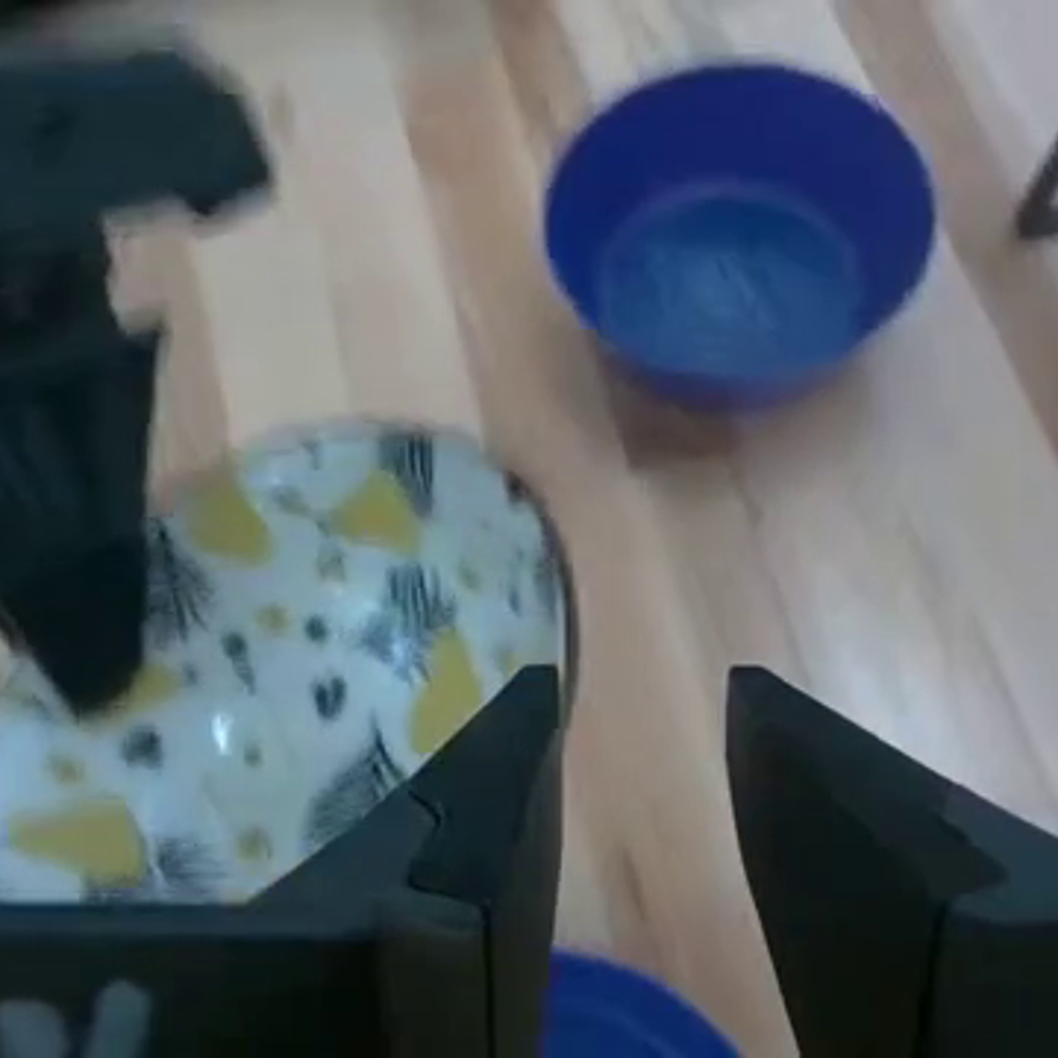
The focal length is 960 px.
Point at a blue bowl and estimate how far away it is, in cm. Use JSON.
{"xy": [742, 195], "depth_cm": 33.2}
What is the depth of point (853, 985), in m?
0.072
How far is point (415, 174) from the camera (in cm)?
36.1
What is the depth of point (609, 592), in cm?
29.6
